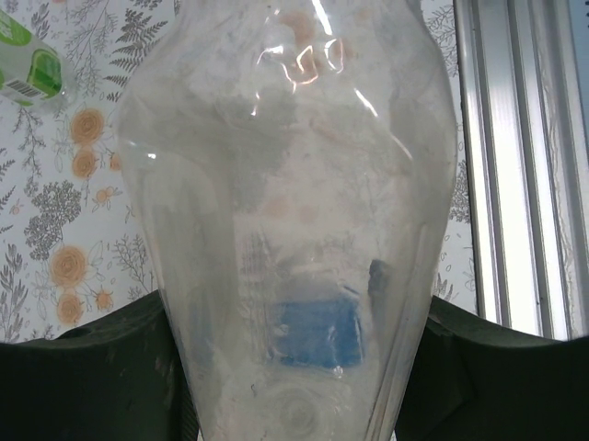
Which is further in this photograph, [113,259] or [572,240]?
[113,259]

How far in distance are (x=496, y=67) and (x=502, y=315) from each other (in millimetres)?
213

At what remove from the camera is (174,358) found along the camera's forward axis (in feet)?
0.302

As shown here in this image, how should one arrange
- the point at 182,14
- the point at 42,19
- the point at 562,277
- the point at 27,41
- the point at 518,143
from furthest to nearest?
the point at 42,19 → the point at 182,14 → the point at 27,41 → the point at 518,143 → the point at 562,277

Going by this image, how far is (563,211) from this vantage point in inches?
11.32

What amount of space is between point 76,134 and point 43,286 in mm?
160

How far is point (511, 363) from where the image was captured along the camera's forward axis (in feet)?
0.171

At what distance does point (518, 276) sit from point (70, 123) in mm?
455

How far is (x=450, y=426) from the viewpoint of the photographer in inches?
2.86

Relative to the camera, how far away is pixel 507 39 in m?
0.315

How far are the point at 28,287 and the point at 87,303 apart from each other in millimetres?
71

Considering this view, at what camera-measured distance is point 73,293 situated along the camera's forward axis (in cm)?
35.3

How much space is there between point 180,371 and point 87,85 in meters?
0.394

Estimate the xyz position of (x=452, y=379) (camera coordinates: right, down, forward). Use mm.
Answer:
(31, 31, 70)

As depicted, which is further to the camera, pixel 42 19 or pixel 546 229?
pixel 42 19

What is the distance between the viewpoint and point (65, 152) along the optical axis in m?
0.378

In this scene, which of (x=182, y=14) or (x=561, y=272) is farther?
(x=182, y=14)

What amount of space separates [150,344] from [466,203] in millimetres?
288

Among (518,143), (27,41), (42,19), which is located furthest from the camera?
(42,19)

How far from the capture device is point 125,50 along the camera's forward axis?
38.4 centimetres

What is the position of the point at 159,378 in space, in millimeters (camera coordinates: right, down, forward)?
(-31, 37, 83)

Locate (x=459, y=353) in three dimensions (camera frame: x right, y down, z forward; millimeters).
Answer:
(31, 24, 66)

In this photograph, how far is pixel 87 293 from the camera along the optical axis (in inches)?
13.77
